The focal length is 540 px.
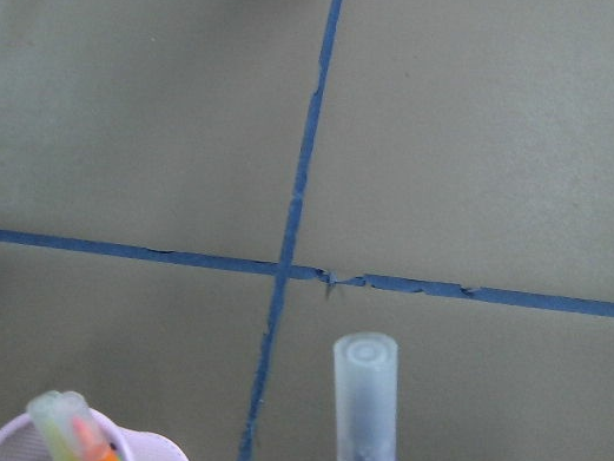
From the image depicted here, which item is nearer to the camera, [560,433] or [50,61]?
[560,433]

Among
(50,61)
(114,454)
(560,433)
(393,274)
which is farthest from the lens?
(50,61)

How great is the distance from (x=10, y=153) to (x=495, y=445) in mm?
458

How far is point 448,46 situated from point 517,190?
0.499 feet

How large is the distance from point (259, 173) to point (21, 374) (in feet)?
0.75

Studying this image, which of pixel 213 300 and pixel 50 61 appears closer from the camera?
pixel 213 300

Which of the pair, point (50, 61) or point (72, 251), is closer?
point (72, 251)

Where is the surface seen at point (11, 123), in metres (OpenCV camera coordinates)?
(-0.273, -0.099, 0.507)

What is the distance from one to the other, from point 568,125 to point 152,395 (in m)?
0.37

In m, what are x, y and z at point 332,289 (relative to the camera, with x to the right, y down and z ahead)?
(0.019, 0.042, 0.391)

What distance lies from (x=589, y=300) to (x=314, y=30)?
0.33 meters

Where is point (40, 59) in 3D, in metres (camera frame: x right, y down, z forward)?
(-0.262, -0.169, 0.539)

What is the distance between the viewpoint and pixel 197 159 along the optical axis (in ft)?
1.50

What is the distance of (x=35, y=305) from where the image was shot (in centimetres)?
42.1

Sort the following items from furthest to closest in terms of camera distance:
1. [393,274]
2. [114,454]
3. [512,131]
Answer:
[512,131], [393,274], [114,454]

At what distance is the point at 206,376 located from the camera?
1.239 ft

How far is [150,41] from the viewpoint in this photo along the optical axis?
0.53 m

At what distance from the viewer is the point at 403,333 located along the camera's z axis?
370 mm

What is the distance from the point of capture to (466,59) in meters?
0.46

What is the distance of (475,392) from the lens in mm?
347

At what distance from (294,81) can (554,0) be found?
0.24 meters

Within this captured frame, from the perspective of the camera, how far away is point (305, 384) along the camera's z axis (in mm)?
365

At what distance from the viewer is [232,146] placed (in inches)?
18.07
